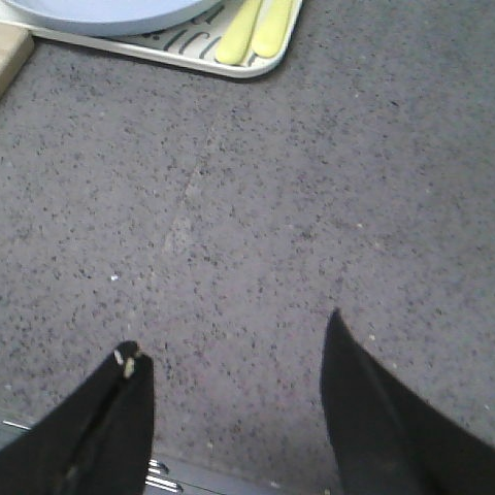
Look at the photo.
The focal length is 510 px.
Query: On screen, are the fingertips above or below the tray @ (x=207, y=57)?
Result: Below.
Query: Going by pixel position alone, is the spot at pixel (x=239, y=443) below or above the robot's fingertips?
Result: Below.
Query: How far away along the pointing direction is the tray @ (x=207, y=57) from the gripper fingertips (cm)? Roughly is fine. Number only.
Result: 31
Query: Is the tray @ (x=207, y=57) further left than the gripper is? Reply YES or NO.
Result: YES.
